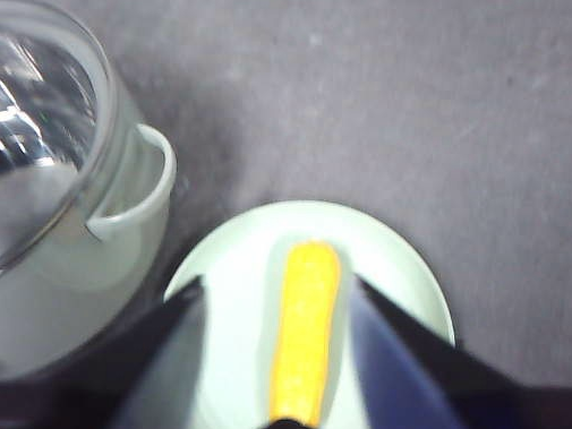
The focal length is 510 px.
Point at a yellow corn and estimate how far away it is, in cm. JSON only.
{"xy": [310, 283], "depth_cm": 34.2}
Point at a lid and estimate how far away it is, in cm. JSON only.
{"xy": [11, 104], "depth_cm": 42.0}
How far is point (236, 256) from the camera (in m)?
0.39
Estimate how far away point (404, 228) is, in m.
0.40
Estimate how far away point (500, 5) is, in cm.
52.5
